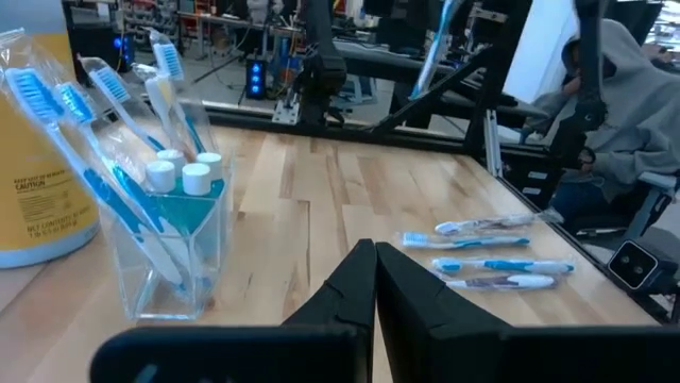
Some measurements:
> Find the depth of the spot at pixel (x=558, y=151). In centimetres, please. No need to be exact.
77 centimetres.
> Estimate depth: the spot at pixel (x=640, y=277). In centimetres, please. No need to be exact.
38 centimetres.
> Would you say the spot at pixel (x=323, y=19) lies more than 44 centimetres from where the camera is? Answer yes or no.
Yes.
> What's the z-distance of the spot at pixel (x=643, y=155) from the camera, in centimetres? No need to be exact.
119 centimetres.
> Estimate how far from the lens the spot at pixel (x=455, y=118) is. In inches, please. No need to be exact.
32 inches.
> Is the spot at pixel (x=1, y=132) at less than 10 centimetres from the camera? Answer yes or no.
No.
